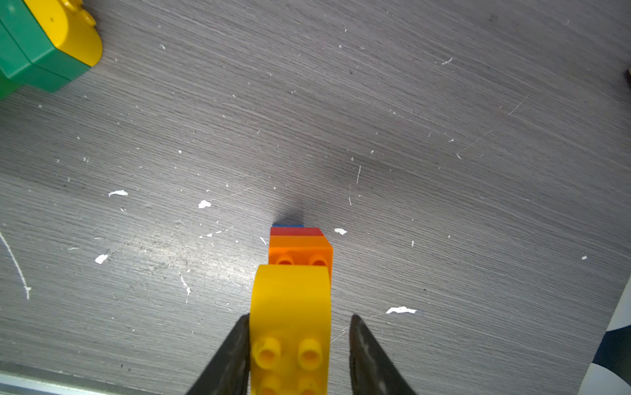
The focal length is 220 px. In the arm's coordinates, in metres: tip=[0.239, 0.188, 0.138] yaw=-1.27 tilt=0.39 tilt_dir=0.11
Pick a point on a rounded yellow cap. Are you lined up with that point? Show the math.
Rounded yellow cap: pixel (290, 300)
Spot straight below the gripper: (306, 325)
Gap right in the image ≈ -0.007 m
Gap up in the image ≈ 0.018 m
Image right, in the arm's axes = (cos(yaw), sin(yaw)) = (cos(-1.27), sin(-1.27)) = (0.296, -0.955)
Image up, in the arm's axes = (-sin(yaw), cos(yaw)) = (0.955, 0.296)
Move = gap right × image right + gap up × image up = -0.007 × (0.296, -0.955) + 0.018 × (0.955, 0.296) = (0.015, 0.012) m
Target = tip + move = (0.239, 0.188) + (0.015, 0.012) = (0.254, 0.200) m
Length of the move = √(0.015² + 0.012²) = 0.019 m
Lined up (within 0.02 m)? 0.019 < 0.02, so yes
